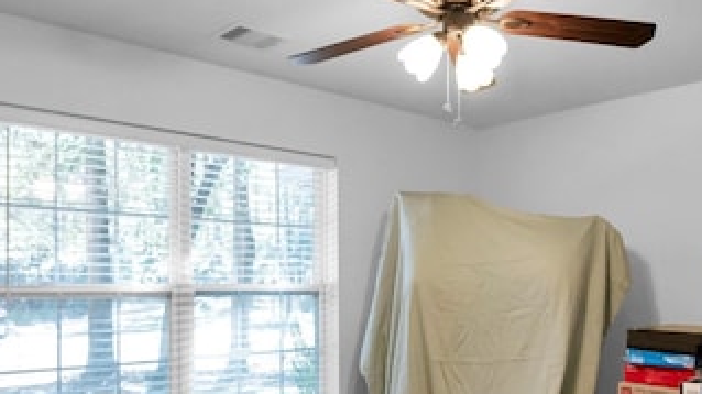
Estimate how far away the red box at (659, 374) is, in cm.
311.9
